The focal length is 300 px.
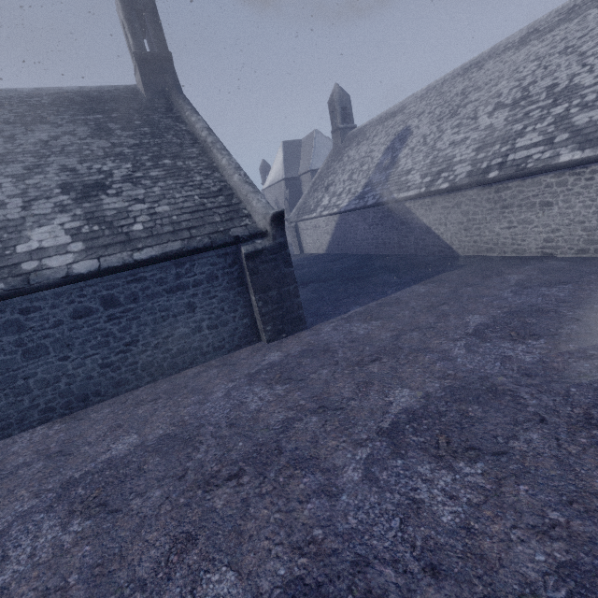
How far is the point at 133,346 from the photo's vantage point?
6918mm

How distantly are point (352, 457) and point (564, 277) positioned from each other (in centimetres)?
814

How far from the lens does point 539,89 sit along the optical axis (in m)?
11.2

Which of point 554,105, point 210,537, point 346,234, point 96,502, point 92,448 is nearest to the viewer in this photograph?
point 210,537

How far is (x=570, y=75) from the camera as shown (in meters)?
10.4

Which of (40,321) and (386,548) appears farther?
(40,321)

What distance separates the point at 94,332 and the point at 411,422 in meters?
6.57

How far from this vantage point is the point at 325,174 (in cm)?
2545

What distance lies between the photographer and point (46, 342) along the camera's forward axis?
6207 mm

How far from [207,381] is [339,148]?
986 inches

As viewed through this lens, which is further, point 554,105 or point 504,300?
point 554,105

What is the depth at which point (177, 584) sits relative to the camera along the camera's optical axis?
2.80 metres

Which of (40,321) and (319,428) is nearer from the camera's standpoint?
(319,428)

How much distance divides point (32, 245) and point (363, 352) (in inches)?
293

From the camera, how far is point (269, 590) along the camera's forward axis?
260cm

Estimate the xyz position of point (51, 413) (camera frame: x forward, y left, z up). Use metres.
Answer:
(6.43, 5.31, -2.46)

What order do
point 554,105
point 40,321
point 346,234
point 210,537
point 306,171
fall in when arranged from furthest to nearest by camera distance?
point 306,171 → point 346,234 → point 554,105 → point 40,321 → point 210,537

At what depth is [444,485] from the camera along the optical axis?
10.4ft

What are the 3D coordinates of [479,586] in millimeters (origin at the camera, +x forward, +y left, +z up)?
(2322, -1404, -2232)

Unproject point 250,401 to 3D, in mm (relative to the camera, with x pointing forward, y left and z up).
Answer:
(5512, 887, -1886)

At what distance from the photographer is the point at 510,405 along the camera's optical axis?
4035mm

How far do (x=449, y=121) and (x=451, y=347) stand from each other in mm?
13965

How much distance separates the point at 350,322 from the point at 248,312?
2800 millimetres
